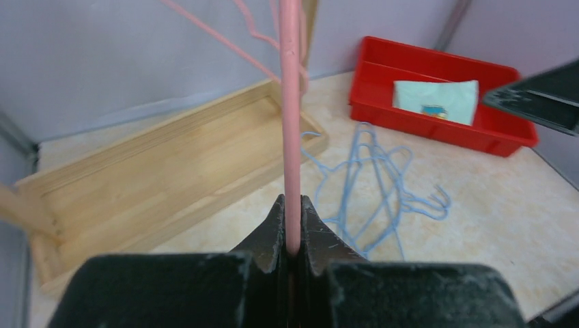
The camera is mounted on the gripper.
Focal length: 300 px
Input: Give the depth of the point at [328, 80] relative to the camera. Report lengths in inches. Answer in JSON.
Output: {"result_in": 33.3}
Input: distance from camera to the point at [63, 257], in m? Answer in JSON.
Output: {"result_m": 0.511}
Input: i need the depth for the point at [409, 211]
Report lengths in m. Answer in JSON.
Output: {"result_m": 0.621}
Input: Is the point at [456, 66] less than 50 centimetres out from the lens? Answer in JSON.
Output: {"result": false}
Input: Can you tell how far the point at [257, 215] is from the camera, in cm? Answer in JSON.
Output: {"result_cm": 59.0}
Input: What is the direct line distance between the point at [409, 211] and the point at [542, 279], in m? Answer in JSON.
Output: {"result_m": 0.268}
